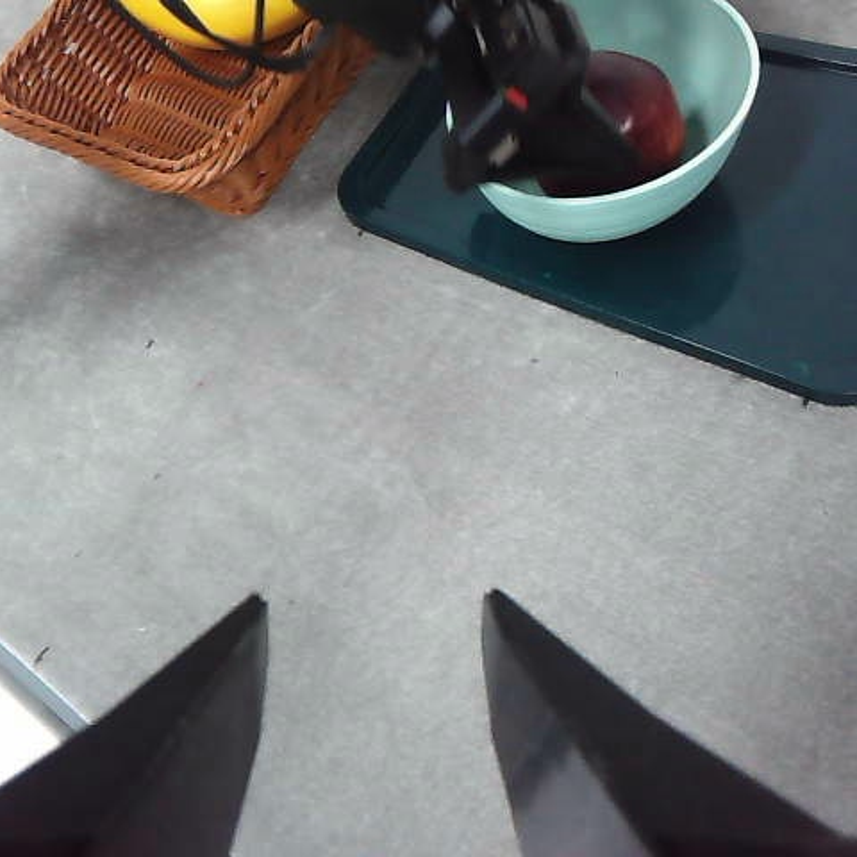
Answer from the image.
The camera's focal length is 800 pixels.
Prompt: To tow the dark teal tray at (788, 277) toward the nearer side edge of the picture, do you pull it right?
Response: Yes

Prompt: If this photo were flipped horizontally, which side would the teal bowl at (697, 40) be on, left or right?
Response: Left

